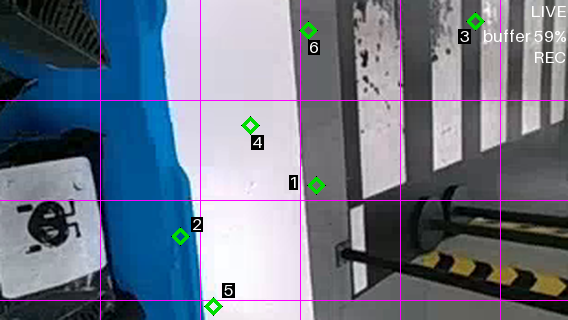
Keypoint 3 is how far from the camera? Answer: 270.6 cm
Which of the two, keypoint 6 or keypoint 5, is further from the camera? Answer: keypoint 6
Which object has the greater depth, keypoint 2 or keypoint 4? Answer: keypoint 4
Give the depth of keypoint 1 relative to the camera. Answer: 162.3 cm
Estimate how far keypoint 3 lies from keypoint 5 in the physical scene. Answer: 289.5 cm
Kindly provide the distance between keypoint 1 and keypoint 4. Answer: 129.3 cm
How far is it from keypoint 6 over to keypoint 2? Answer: 144.5 cm
